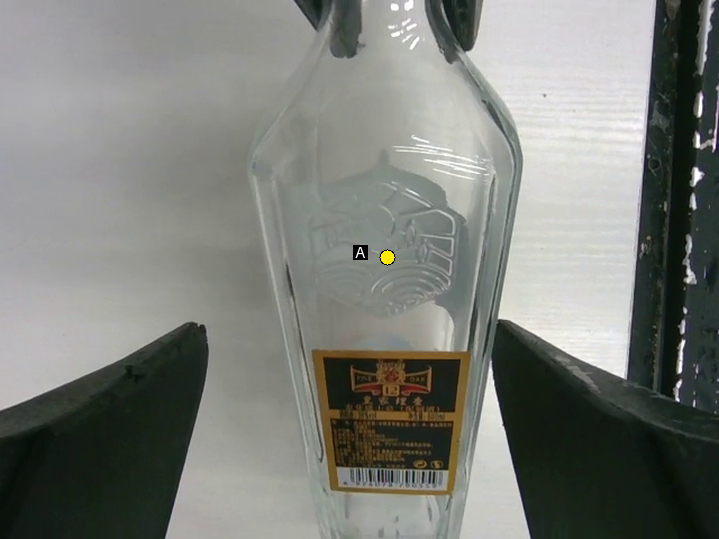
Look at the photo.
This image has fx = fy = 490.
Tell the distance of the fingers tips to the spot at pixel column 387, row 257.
approx. 39mm
